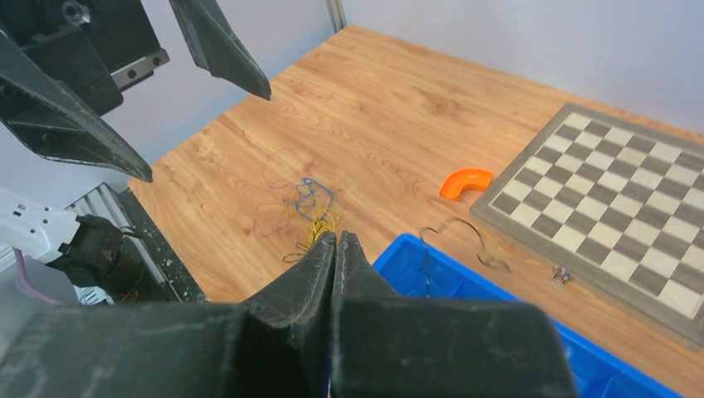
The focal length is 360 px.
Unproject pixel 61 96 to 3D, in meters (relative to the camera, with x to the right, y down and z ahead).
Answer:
(-0.134, -0.047, 0.164)

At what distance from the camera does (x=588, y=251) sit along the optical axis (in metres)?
0.454

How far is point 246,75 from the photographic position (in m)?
0.230

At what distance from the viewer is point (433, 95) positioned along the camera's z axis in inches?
28.97

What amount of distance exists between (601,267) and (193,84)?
844 mm

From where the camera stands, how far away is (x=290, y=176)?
68.6 centimetres

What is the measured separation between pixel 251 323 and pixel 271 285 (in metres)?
0.049

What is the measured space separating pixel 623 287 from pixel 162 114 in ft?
2.919

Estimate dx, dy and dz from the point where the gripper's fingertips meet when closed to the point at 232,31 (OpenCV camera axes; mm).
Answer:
(-67, -121, 72)

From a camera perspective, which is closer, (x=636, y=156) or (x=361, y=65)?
(x=636, y=156)

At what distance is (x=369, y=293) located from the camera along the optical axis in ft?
0.267

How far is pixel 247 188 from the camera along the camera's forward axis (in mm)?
691

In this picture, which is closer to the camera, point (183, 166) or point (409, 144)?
point (409, 144)

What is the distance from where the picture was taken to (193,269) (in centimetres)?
60.4

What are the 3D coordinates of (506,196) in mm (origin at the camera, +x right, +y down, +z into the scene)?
(236, -1, 528)

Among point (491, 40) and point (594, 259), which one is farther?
point (491, 40)

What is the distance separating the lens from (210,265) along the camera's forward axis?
601 mm

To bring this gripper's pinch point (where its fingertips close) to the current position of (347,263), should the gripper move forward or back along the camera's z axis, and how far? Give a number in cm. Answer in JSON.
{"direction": "back", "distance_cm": 4.5}

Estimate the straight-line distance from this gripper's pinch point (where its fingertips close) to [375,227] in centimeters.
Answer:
43.0

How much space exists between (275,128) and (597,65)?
2.012 feet

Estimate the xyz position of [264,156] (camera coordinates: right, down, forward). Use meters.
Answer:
(-0.173, -0.084, 0.736)

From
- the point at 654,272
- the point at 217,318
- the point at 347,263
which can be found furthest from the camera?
the point at 654,272

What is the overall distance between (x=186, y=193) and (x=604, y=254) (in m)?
0.713

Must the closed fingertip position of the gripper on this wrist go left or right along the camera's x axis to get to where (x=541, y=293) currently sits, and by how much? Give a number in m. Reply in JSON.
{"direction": "right", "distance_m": 0.256}

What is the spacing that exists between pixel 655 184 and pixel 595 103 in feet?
0.679

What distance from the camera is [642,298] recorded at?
40.8cm

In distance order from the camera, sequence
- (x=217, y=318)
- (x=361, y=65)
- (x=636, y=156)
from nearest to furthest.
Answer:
(x=217, y=318) < (x=636, y=156) < (x=361, y=65)
